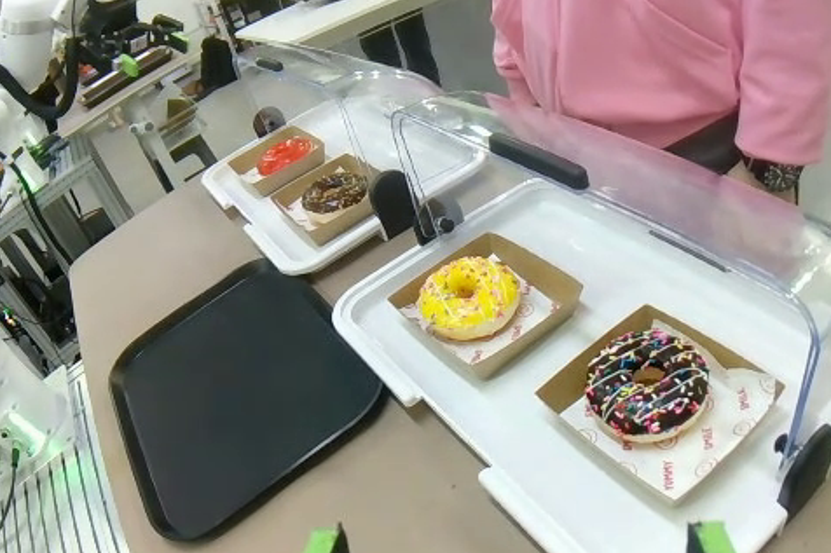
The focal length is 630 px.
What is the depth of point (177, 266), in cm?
81.6
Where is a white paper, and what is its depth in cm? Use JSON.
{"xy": [676, 463], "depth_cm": 43.2}
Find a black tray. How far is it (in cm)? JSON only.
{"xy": [241, 384], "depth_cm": 61.0}
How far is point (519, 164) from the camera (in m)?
0.405
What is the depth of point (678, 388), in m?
0.433
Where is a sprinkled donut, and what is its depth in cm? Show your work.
Position in the image: (650, 379)
Edges: (587, 386), (707, 386)
Size in pixels = 707 − 587 = 120 px
True size ≈ 8.8 cm
Distance = focal length × true size ÷ size in pixels = 630 × 8.8 ÷ 120 = 46.2 cm
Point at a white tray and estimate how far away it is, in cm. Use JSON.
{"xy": [606, 531], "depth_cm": 40.1}
